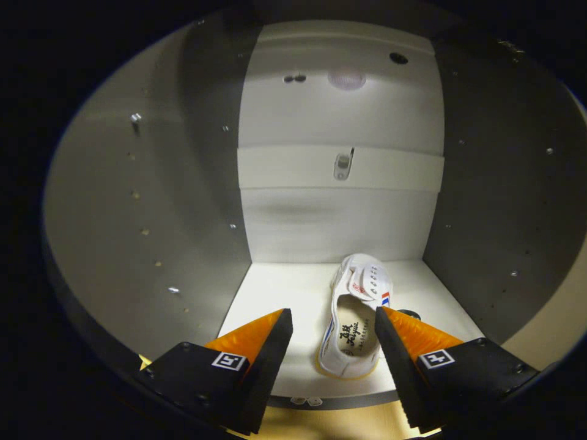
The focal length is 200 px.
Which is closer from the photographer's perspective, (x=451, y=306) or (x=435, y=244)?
(x=451, y=306)

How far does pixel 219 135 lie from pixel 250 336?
0.835 ft

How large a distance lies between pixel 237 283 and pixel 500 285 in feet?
1.200

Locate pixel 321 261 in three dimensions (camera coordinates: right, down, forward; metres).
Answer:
(0.050, 0.089, 0.361)

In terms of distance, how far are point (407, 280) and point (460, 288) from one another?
9.7 centimetres

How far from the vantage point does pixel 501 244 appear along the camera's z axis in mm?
128

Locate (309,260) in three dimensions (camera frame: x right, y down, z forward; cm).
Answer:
(2.8, 8.4, 36.2)

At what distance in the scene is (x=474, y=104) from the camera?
136 mm

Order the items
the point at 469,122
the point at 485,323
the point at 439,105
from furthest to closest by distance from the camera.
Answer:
the point at 439,105 > the point at 469,122 > the point at 485,323

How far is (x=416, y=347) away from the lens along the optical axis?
2.62 inches

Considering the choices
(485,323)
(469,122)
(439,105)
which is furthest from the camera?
(439,105)

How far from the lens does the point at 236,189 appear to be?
0.312 metres

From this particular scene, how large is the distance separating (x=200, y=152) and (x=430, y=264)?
16.06 inches

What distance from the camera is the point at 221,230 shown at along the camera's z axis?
262mm

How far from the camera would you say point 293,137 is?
0.910ft

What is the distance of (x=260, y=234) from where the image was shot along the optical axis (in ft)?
1.157

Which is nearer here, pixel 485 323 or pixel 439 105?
pixel 485 323

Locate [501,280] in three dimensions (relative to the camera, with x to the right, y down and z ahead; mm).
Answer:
(223, 77, 119)

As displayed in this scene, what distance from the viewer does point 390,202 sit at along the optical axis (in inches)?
11.67

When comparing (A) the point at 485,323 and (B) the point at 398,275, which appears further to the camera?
(B) the point at 398,275

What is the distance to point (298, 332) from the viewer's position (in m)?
0.207

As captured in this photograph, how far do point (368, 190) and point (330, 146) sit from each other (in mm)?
99

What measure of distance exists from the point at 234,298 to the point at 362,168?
11.79 inches
